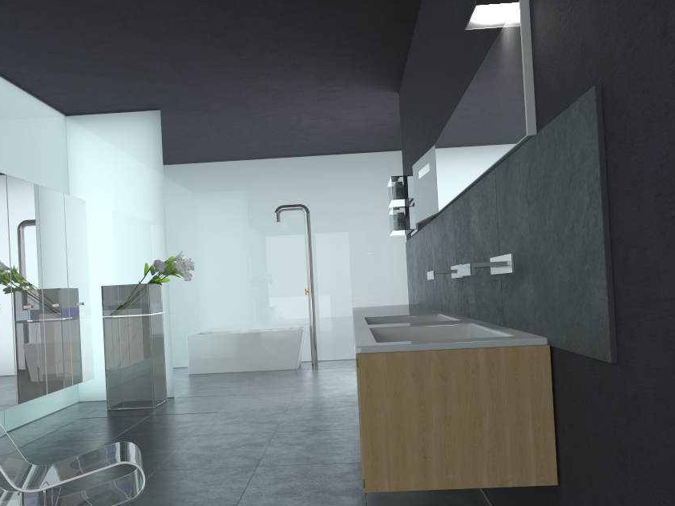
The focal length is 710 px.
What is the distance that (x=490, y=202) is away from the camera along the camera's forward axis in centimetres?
365

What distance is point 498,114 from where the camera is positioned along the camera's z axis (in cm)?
329

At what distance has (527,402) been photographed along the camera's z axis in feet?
8.82

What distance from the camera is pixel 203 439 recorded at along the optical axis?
6.41 metres

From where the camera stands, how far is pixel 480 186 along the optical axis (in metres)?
3.89

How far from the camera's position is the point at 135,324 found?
839 cm

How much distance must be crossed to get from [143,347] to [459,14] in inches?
222

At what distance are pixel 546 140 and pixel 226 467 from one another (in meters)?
3.73

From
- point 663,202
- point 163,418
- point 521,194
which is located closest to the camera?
point 663,202

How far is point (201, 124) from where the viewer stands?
33.8 ft

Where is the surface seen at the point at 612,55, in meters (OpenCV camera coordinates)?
(0.75, -0.54, 2.00)

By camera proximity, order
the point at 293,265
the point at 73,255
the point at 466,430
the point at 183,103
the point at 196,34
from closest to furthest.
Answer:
the point at 466,430, the point at 196,34, the point at 73,255, the point at 183,103, the point at 293,265

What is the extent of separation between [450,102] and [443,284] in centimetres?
144

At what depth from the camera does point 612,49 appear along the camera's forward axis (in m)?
2.00

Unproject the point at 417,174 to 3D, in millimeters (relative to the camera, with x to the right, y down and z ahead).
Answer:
(702, -694, 6325)

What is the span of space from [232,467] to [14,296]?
2.97 metres

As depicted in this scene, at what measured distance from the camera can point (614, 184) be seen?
2.02 meters

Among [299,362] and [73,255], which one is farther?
[299,362]

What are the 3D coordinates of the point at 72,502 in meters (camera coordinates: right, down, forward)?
(-1.70, 1.60, 4.45)

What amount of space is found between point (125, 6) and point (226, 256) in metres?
7.36

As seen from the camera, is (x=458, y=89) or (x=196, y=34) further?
(x=196, y=34)

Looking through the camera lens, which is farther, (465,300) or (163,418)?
(163,418)

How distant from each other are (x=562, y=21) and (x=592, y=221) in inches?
28.7
